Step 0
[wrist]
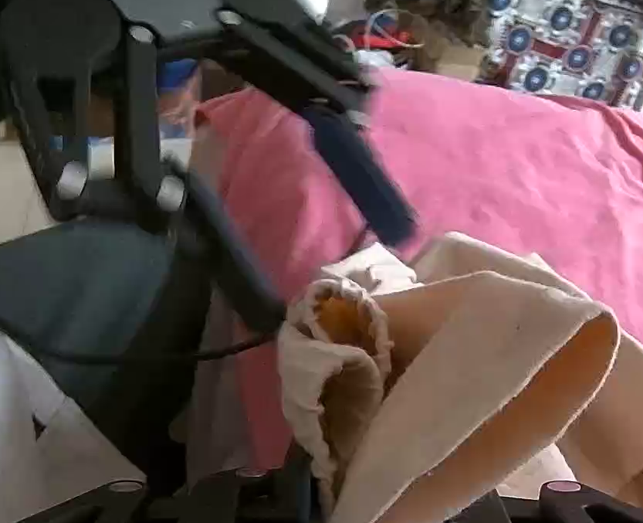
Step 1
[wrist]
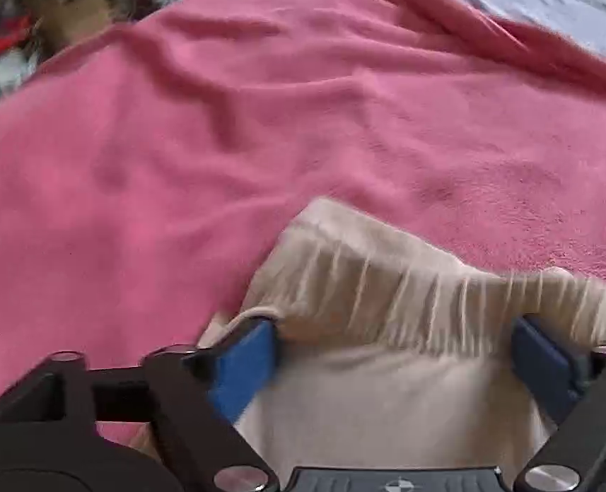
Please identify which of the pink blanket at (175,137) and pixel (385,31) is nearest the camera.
The pink blanket at (175,137).
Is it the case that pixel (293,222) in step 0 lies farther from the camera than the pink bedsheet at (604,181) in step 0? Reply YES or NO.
NO.
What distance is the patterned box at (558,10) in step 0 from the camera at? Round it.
4 ft.
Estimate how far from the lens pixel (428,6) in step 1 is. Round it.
1 ft.
